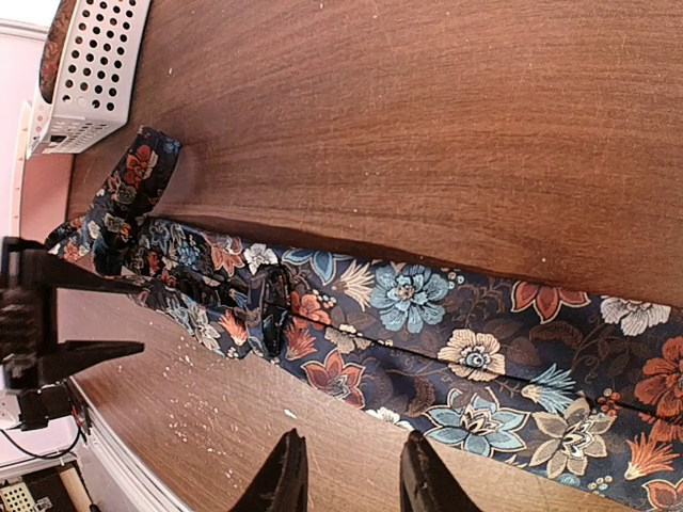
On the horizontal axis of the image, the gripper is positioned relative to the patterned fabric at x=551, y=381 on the left.
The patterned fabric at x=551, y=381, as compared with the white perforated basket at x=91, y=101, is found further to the right in the image.
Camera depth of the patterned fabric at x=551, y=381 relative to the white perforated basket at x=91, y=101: closer.
